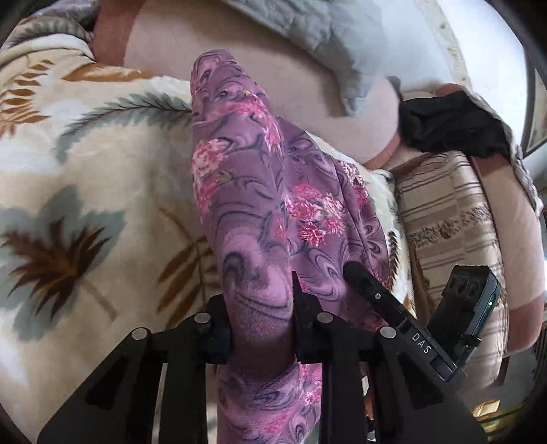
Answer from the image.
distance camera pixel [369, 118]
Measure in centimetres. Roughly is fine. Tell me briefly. In this image, the depth of pixel [369, 118] is roughly 36cm.
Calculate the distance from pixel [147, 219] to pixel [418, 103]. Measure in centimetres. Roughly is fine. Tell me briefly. The straight-line distance between pixel [147, 219] and pixel [418, 103] is 70cm.
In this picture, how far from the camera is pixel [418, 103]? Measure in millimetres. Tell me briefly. Measured from the camera, pixel [418, 103] is 414mm away.
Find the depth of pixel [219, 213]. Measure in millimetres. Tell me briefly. Pixel [219, 213] lies at roughly 85mm from the camera.
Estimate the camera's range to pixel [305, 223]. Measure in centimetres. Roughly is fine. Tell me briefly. Looking through the camera, pixel [305, 223] is about 13cm away.
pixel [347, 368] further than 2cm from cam yes
